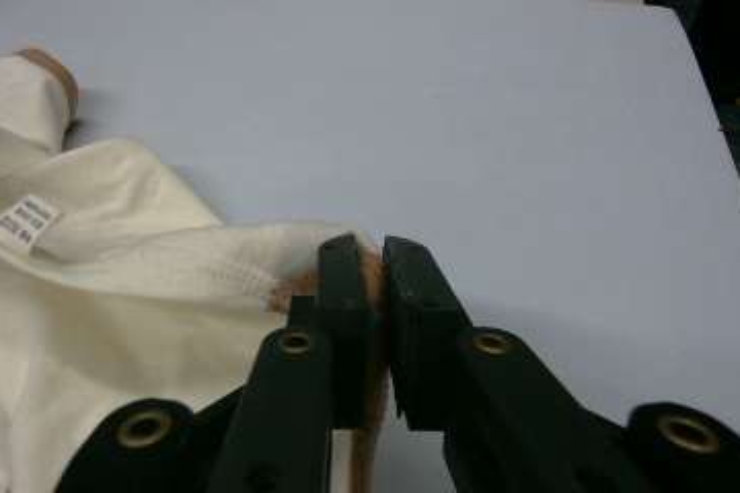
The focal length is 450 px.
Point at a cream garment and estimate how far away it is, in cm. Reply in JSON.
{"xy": [112, 309], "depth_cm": 16.3}
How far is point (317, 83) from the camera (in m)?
0.270
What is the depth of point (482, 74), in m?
0.259
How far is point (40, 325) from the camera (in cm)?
14.8
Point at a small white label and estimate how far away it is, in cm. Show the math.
Pixel: (25, 218)
Edge pixels: (7, 209), (40, 235)
Size in pixels = sqrt((40 - 7)^2 + (235 - 209)^2) = 42 px
True size ≈ 1.6 cm
Distance from the camera = focal length * true size / size in pixels = 450 * 1.6 / 42 = 17.1 cm
